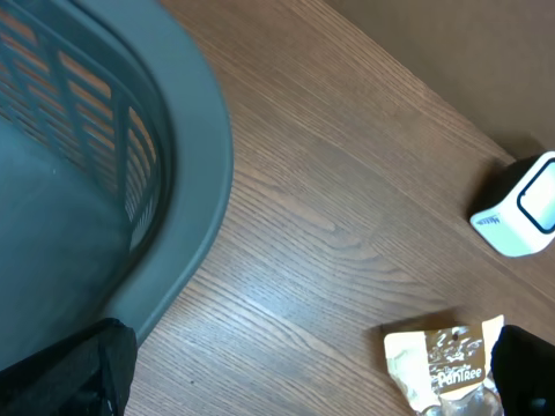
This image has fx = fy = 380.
To be level with the tan bag at (442, 358), the gripper must still advance 0.23 m.
From the hand camera's perspective, the tan bag at (442, 358) is offset from the gripper centerline by 0.26 m down.
To line up with the tan bag at (442, 358), the gripper must shift right.
